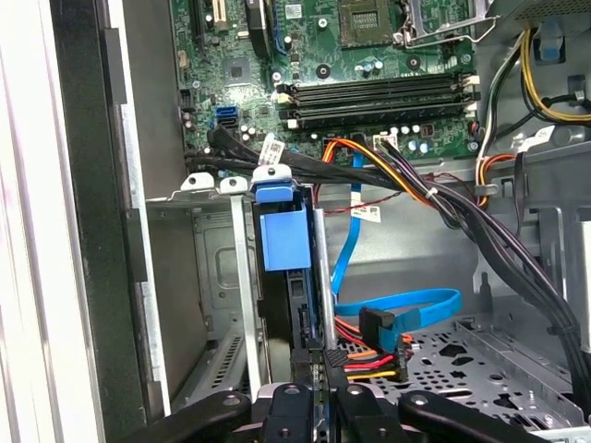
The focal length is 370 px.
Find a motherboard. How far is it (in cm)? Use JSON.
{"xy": [307, 73], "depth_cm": 30.3}
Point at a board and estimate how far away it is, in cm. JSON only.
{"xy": [206, 74], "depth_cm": 30.2}
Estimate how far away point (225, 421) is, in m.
0.096
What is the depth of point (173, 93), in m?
0.283
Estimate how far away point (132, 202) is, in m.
0.156
